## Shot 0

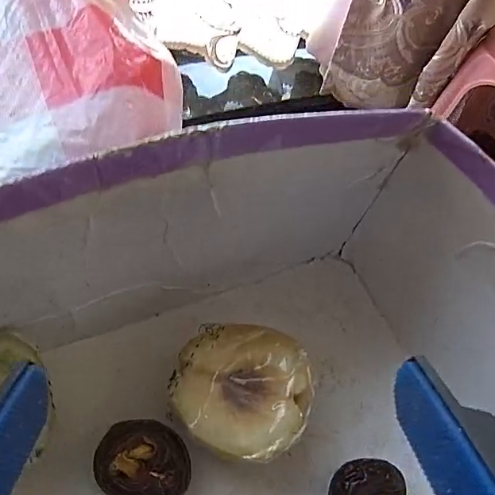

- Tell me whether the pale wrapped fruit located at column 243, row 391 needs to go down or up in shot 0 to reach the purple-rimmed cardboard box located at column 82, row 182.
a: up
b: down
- a
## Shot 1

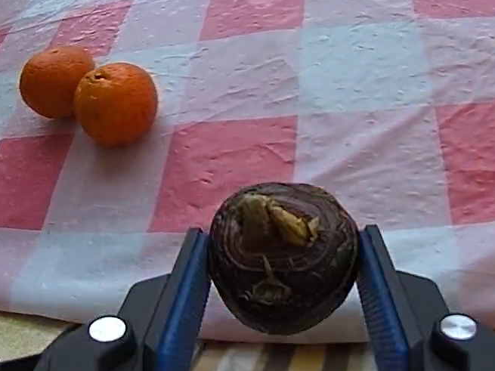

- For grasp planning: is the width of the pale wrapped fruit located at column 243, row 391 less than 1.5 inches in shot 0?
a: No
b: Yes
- a
